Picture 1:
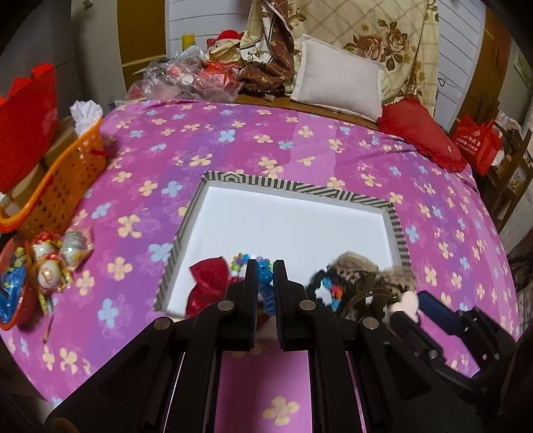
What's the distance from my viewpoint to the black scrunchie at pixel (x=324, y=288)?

It's 0.257m away.

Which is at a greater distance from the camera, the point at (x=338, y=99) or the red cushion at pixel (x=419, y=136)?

The point at (x=338, y=99) is more distant.

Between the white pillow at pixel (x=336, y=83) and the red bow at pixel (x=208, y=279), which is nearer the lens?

The nearer one is the red bow.

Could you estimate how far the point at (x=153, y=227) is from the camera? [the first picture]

0.290m.

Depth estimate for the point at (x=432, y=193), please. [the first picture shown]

That's 0.419m.

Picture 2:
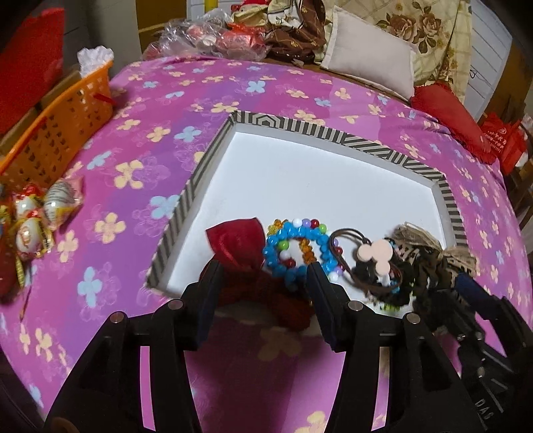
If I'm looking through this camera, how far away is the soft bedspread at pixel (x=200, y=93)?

Estimated at 0.340m.

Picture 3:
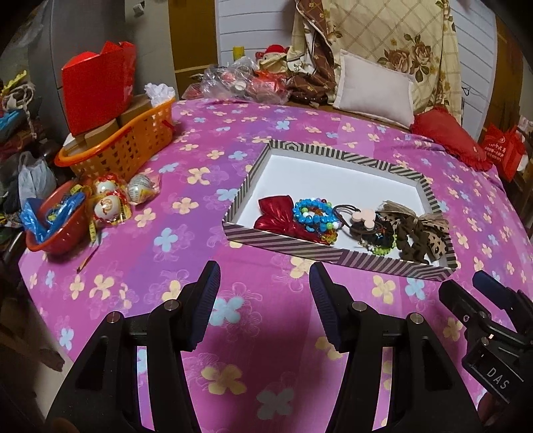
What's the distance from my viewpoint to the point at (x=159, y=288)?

I'd estimate 0.221m.

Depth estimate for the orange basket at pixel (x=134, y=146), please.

It's roughly 0.367m from the lens.

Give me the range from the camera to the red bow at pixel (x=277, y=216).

The camera is 0.270m from the red bow at pixel (x=277, y=216).

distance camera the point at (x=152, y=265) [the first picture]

It's roughly 0.256m from the lens.

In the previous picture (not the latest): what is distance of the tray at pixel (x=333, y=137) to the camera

It's about 0.241m away.

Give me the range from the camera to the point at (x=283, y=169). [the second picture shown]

It's about 0.236m away.

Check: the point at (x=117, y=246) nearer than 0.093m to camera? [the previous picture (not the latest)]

No

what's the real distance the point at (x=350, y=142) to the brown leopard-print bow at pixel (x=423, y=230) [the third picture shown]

Approximately 0.320m.

